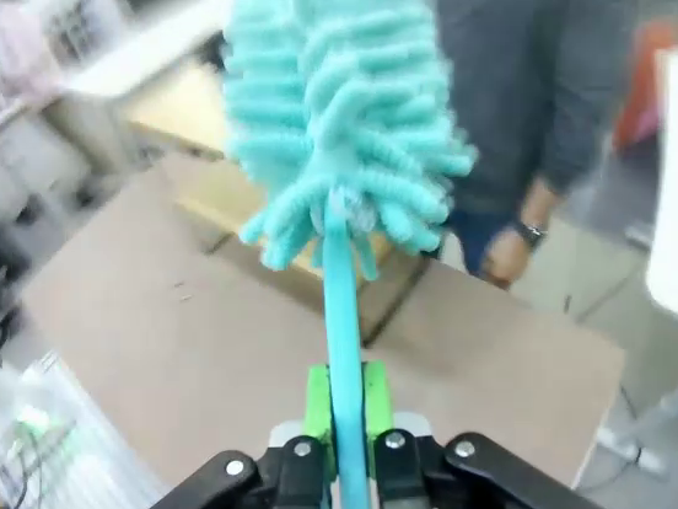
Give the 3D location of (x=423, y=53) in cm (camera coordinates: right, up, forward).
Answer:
(2.9, 6.9, 14.1)

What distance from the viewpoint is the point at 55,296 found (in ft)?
2.977

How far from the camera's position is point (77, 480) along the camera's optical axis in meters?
0.708

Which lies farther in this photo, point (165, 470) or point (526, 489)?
point (165, 470)

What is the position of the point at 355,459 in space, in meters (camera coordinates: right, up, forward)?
(0.005, -0.058, 0.118)

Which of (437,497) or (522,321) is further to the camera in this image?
(522,321)

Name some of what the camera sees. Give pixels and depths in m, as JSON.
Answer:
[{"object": "teal fluffy duster", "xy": [337, 103], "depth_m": 0.129}]

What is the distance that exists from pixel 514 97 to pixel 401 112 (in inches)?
17.03

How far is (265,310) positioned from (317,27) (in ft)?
2.236

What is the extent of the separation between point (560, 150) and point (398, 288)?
0.351 m

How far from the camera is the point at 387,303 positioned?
73.9 cm

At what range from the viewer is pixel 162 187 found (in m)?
1.070

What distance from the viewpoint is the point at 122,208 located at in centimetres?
105.6

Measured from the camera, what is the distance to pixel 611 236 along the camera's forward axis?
159.6 centimetres

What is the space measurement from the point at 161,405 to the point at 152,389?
38 millimetres

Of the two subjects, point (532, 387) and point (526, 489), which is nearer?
point (526, 489)

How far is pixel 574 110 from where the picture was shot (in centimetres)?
47.5

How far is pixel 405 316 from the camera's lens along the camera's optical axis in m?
0.728
